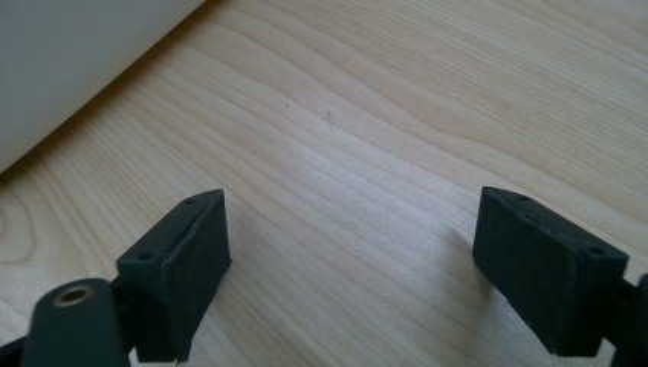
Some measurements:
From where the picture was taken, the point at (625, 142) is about 12.9 centimeters away.
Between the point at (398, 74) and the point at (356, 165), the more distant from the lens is the point at (398, 74).
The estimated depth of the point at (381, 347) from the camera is 9.4 centimeters.
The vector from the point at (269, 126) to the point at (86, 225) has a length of 7.3 centimeters.
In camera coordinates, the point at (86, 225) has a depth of 11.2 centimeters.
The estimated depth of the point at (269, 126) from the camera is 13.2 centimeters.
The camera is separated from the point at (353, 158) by 12.5 centimeters.
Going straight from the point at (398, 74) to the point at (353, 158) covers 4.9 centimeters.
